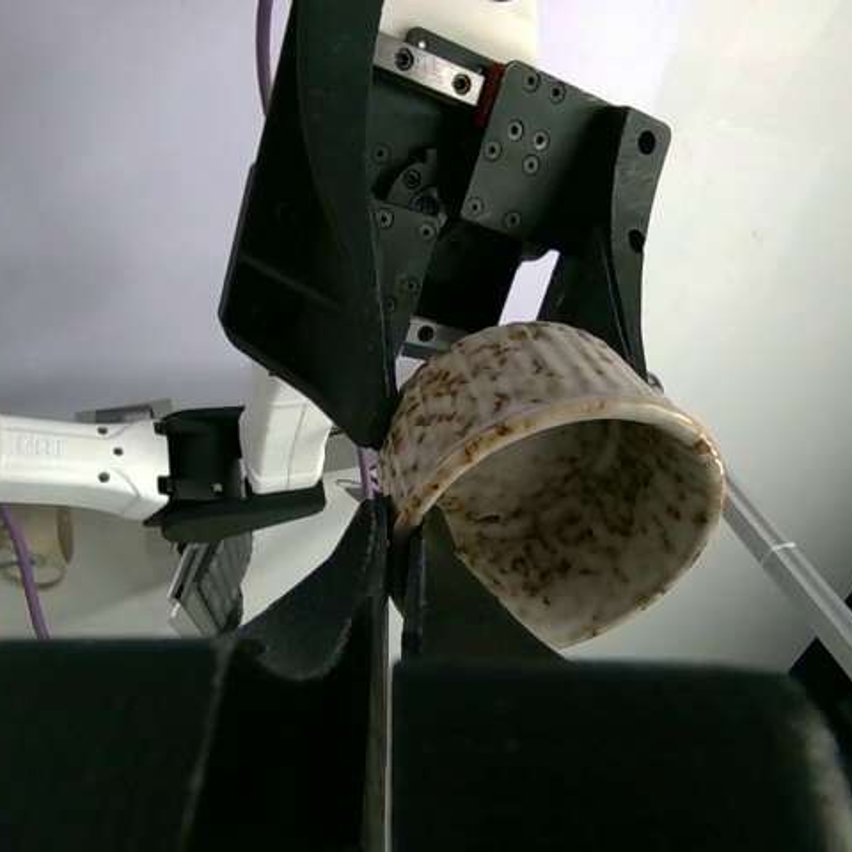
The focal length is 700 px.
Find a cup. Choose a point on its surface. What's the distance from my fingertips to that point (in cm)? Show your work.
Where the fingertips would meet: at (406, 513), depth ≈ 14.9 cm
Cup: at (575, 489), depth ≈ 17.6 cm
Forward = object depth - fingertip depth = 17.6 - 14.9 = 2.7 cm
Right of the fingertips ≈ 4.2 cm
Down from the fingertips ≈ -0.3 cm
Straight-line distance = √(forward² + right² + down²) = √(2.7² + 4.2² + (-0.3)²) = 5.0 cm
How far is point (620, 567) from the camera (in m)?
0.167
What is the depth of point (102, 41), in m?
0.549
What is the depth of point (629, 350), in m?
0.200
